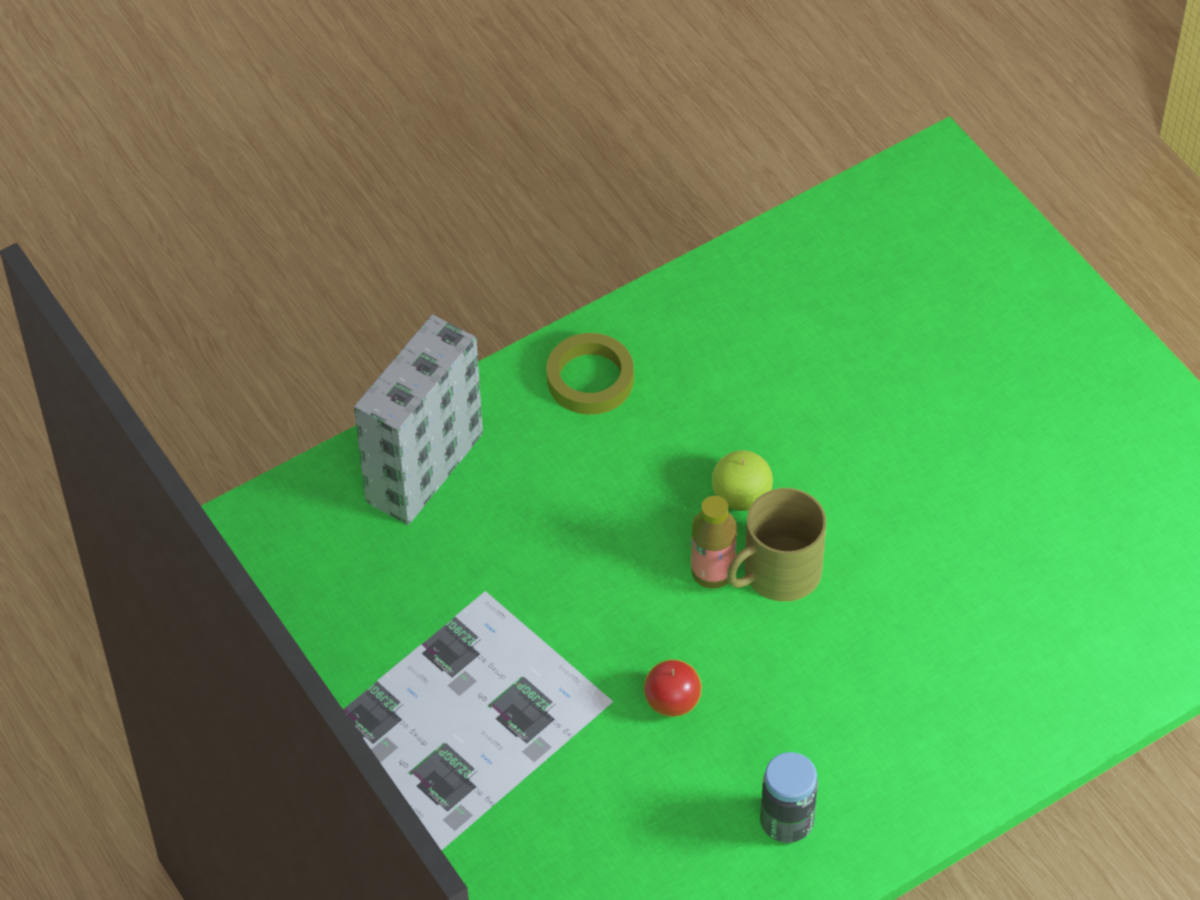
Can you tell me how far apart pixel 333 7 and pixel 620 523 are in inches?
69.41

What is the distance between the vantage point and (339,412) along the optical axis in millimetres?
4809

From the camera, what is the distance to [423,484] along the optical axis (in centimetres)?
376.8

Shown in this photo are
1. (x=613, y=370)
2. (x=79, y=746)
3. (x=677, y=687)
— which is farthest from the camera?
(x=79, y=746)

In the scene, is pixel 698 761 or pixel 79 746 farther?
pixel 79 746

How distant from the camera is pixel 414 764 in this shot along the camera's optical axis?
3602 millimetres

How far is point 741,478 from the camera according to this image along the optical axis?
374.5 cm

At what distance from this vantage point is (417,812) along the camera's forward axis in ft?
11.702

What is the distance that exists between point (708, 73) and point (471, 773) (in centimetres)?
189.4

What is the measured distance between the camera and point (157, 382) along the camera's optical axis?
190.72 inches

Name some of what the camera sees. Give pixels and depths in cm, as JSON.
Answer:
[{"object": "box", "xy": [419, 419], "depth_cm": 366.6}]

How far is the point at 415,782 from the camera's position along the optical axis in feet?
11.773

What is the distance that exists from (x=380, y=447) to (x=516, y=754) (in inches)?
15.22

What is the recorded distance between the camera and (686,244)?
498.7 centimetres

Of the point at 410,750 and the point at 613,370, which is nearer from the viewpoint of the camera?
the point at 410,750

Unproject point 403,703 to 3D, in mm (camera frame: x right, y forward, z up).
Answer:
(-223, 3647, -288)

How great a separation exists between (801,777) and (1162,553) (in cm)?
57.5

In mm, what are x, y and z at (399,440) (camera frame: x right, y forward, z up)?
(-228, 3643, 11)
